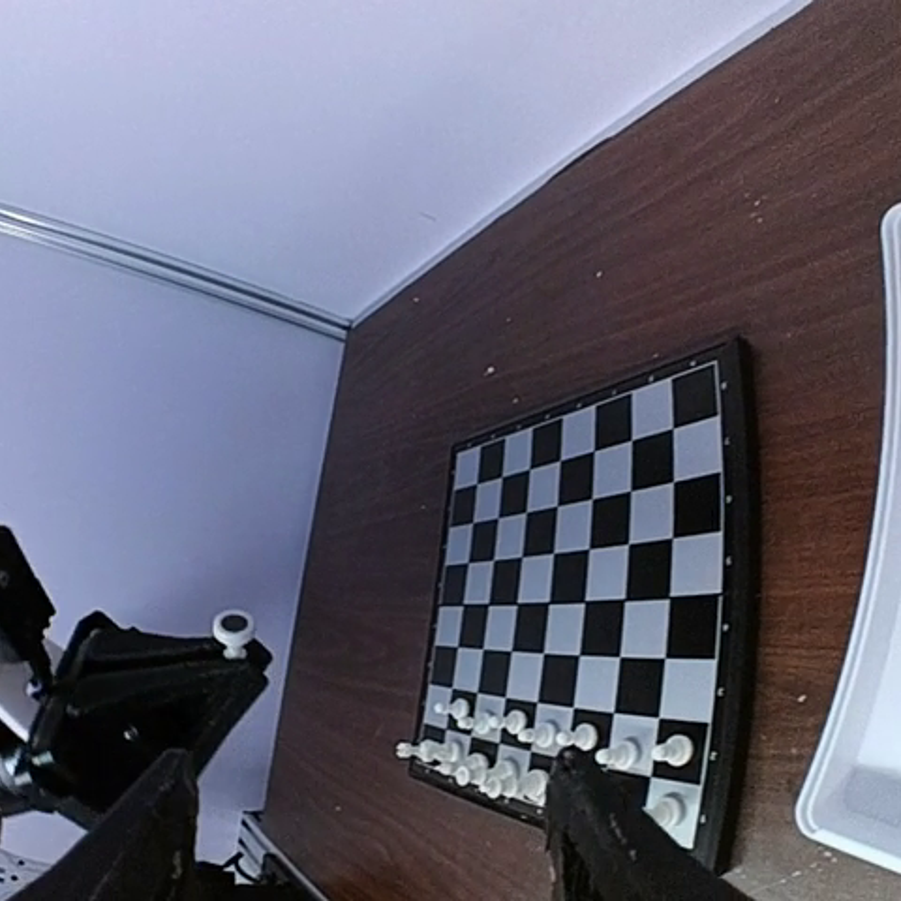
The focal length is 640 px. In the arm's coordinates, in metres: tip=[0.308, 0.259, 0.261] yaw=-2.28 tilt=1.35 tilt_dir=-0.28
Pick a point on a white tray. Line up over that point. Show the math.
White tray: pixel (864, 817)
Going straight down, the gripper lands at: (889, 744)
Error right in the picture ≈ -0.018 m
Error up in the picture ≈ -0.027 m
Picture right, in the arm's axes = (cos(yaw), sin(yaw)) = (cos(-2.28), sin(-2.28)) = (-0.651, -0.759)
Picture up, in the arm's axes = (-sin(yaw), cos(yaw)) = (0.759, -0.651)
Move = error right × picture right + error up × picture up = -0.018 × (-0.651, -0.759) + (-0.027) × (0.759, -0.651) = (-0.009, 0.031) m
Target = tip + move = (0.308, 0.259) + (-0.009, 0.031) = (0.299, 0.290) m
Length of the move = √((-0.009)² + 0.031²) = 0.032 m
Lined up to begin with (within 0.02 m)? 0.032 ≥ 0.02, so no
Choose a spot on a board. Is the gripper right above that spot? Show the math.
Board: pixel (597, 595)
Going straight down, the gripper lands at: (889, 744)
Error right in the picture ≈ -0.133 m
Error up in the picture ≈ 0.135 m
Picture right, in the arm's axes = (cos(yaw), sin(yaw)) = (cos(-2.28), sin(-2.28)) = (-0.651, -0.759)
Picture up, in the arm's axes = (-sin(yaw), cos(yaw)) = (0.759, -0.651)
Move = error right × picture right + error up × picture up = -0.133 × (-0.651, -0.759) + 0.135 × (0.759, -0.651) = (0.189, 0.013) m
Target = tip + move = (0.308, 0.259) + (0.189, 0.013) = (0.497, 0.272) m
Length of the move = √(0.189² + 0.013²) = 0.189 m
Lined up (within 0.02 m)? 0.189 ≥ 0.02, so no
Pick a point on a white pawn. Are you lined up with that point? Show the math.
White pawn: pixel (676, 751)
Going straight down, the gripper lands at: (889, 744)
Error right in the picture ≈ -0.099 m
Error up in the picture ≈ 0.031 m
Picture right, in the arm's axes = (cos(yaw), sin(yaw)) = (cos(-2.28), sin(-2.28)) = (-0.651, -0.759)
Picture up, in the arm's axes = (-sin(yaw), cos(yaw)) = (0.759, -0.651)
Move = error right × picture right + error up × picture up = -0.099 × (-0.651, -0.759) + 0.031 × (0.759, -0.651) = (0.088, 0.055) m
Target = tip + move = (0.308, 0.259) + (0.088, 0.055) = (0.396, 0.314) m
Length of the move = √(0.088² + 0.055²) = 0.104 m
Lined up (within 0.02 m)? 0.104 ≥ 0.02, so no
